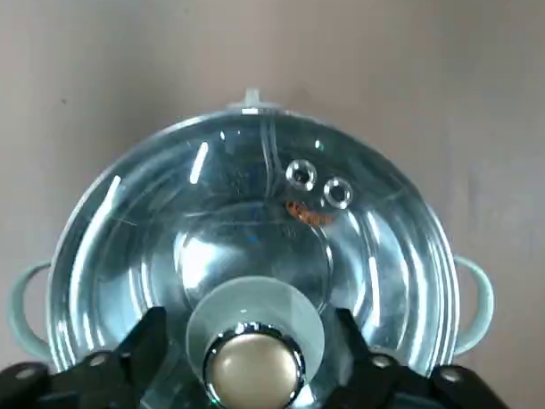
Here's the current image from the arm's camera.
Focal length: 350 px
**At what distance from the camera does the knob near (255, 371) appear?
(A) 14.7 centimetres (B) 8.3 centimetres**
A

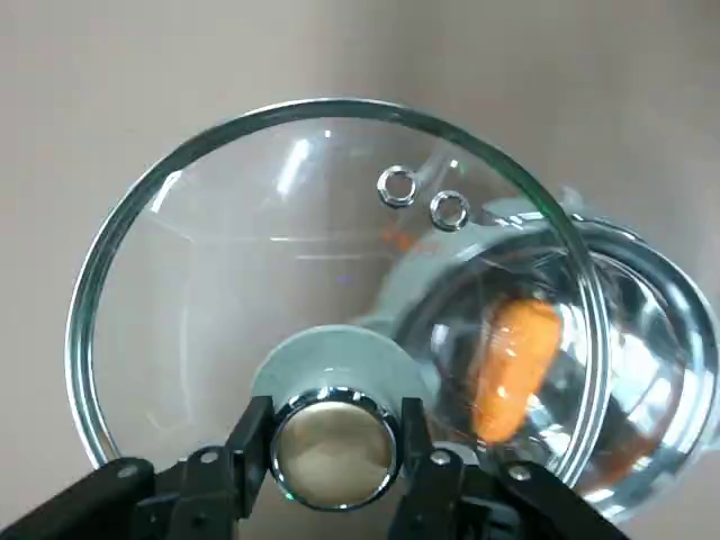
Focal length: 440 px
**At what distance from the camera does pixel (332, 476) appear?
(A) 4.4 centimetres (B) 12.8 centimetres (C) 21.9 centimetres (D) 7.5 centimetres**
B

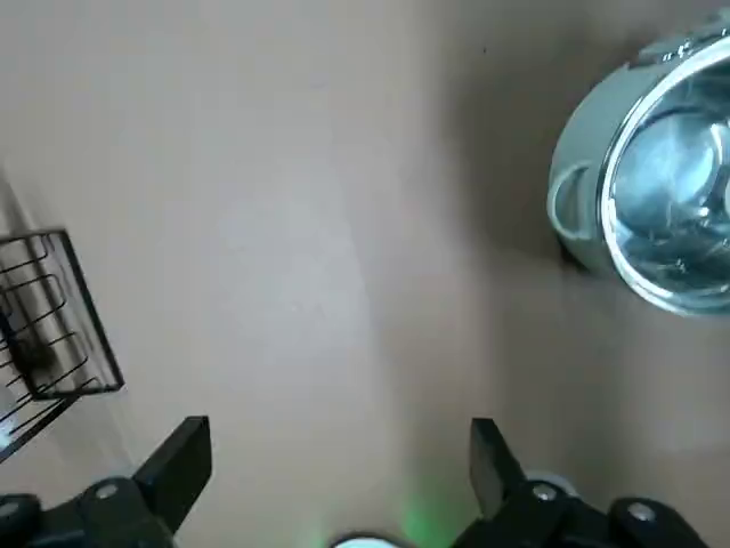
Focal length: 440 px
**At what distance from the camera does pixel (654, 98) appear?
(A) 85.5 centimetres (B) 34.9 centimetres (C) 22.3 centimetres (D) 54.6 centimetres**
B

